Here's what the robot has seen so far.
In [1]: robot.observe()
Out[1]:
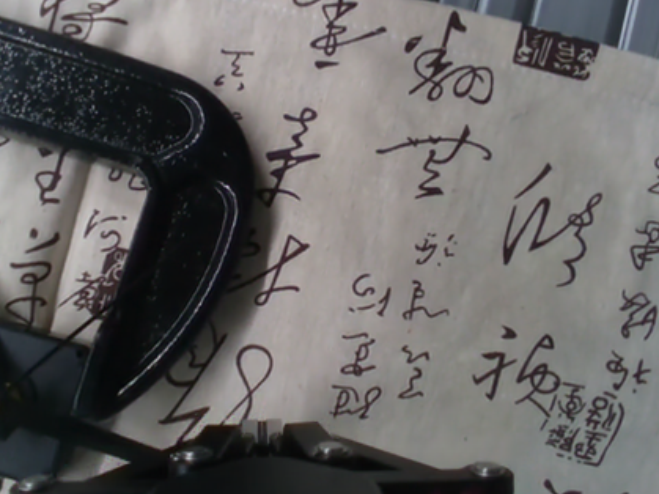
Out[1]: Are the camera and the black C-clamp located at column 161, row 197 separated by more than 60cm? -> Nope.
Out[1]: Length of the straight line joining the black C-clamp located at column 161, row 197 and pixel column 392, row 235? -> Straight line: 9.4cm.
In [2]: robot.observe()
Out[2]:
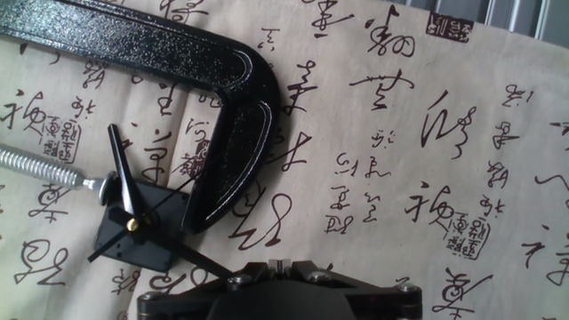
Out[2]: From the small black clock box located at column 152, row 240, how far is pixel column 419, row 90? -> Just about 21.4cm.
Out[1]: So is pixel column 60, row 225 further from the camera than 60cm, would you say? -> Nope.
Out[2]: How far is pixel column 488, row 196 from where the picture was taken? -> The camera is 28.7cm from pixel column 488, row 196.
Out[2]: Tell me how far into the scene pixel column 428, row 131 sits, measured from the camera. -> Around 29.1cm.
